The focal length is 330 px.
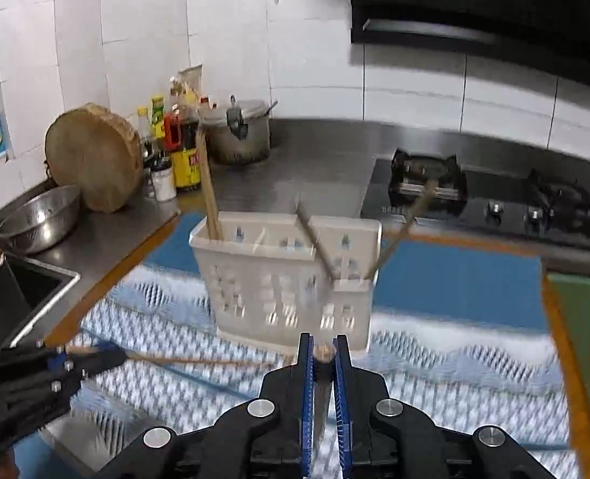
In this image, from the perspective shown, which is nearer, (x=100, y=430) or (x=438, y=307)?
(x=100, y=430)

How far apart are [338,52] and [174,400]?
105.0 cm

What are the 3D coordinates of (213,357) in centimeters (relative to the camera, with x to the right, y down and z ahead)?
(-10.1, 14.2, 37.8)

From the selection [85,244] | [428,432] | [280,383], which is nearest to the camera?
[428,432]

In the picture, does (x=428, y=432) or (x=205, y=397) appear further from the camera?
(x=205, y=397)

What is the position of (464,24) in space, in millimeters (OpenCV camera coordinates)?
(479, -644, 733)

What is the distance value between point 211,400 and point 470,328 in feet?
1.09

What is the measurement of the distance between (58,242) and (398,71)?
1.11m

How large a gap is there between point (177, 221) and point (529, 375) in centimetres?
73.3

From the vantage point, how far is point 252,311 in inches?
14.31

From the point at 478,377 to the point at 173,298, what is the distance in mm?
430

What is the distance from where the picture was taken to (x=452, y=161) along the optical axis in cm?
85.1

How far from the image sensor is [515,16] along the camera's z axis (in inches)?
25.48

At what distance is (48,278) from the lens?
0.57m

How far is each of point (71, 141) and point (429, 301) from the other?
36.82 inches

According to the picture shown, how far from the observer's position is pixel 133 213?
80.6 centimetres

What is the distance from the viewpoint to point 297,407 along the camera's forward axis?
0.08 metres

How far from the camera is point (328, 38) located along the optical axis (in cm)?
94.6

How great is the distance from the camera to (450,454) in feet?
0.19

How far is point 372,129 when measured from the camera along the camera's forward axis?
104.4 cm

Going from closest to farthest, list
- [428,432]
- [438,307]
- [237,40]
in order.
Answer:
[428,432], [438,307], [237,40]

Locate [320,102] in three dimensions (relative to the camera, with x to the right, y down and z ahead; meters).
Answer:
(0.081, -0.469, 1.073)

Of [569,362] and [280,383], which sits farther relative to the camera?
[569,362]
